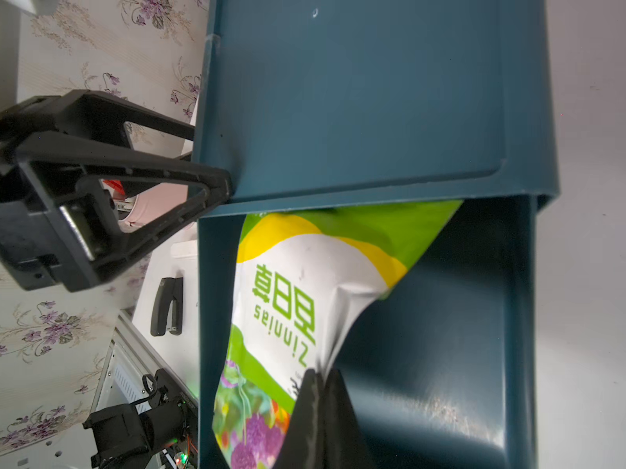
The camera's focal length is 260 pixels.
depth order point <615, 116> vs point <50, 275> - farther	point <615, 116>
depth order point <301, 40> vs the teal case at <365, 101> - farther	point <301, 40>
depth order point <512, 73> vs point <321, 92> - farther	point <321, 92>
point <315, 130> distance from viewpoint	12.9cm
point <13, 204> depth	10.7cm
measured distance the teal case at <365, 101> to point <13, 204>	15.0cm
point <512, 73>–point <50, 275> distance	19.9cm
